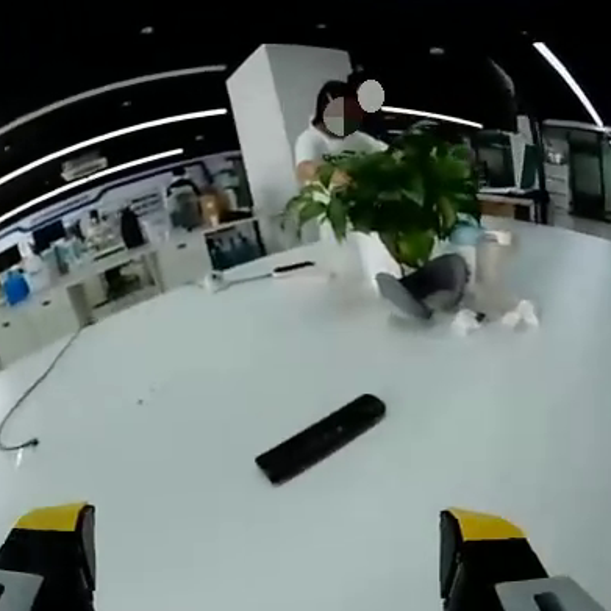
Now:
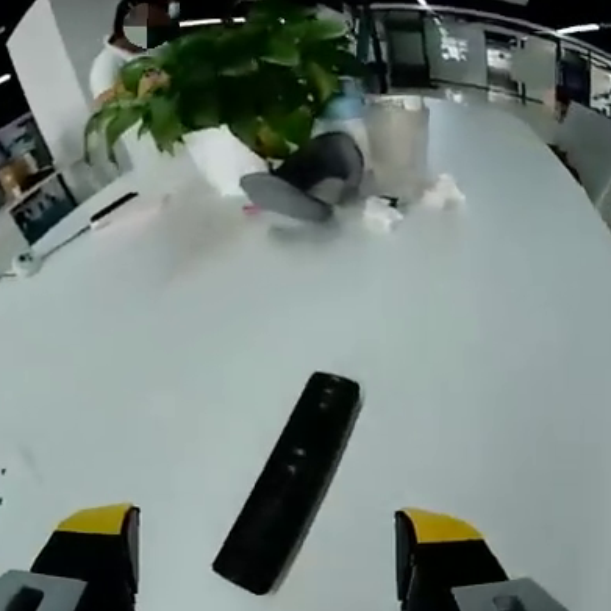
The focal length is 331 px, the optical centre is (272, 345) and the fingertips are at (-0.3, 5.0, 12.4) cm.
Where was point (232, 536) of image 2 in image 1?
[272, 450]
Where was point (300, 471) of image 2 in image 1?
[329, 434]
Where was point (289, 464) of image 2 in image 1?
[324, 432]
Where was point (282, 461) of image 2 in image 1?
[321, 428]
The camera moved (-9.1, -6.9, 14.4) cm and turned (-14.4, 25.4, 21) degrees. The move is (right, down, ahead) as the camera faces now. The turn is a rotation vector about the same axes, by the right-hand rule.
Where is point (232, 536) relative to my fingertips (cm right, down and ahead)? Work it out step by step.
Same point in image 1: (272, 450)
Lens distortion: too large to triangulate
Depth by eye ~ 17.3 cm
Right of the camera ~ -2.4 cm
Down from the camera ~ 11.4 cm
From the fingertips = (right, down, depth) - fingertips = (-2.4, 11.4, 17.3) - (-0.3, 5.0, 12.4) = (-2.1, 6.4, 4.9) cm
Between the fingers? no
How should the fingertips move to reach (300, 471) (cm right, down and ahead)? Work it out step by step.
Same point in image 1: (329, 434)
Lens distortion: small
Without the rotation = (329, 434) rotated by (14.4, -25.4, -21) degrees = (195, 351)
Disparity in y = 351 - 471 = -120 px
Pixels from centre = 351 - 345 = 6 px
Depth = (focal length * move down - pixels from centre * move ahead) / disparity = (331 * (-6.9) - 6 * 14.4) / (-120) = (-2283.9 - 86.4) / (-120) = -2370.3 / (-120) = 19.8 cm
Right of the camera ~ 1.8 cm
Down from the camera ~ 7.9 cm
From the fingertips = (right, down, depth) - fingertips = (1.8, 7.9, 19.8) - (-0.3, 5.0, 12.4) = (2.1, 2.9, 7.4) cm
Between the fingers? no
